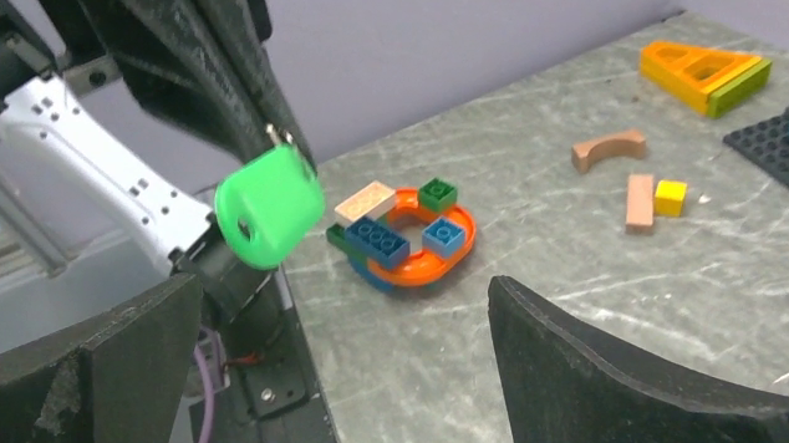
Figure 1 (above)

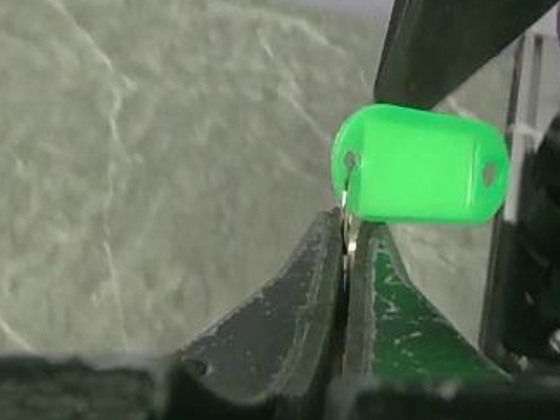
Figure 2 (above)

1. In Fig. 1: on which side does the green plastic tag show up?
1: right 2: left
2
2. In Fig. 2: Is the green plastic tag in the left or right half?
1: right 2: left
1
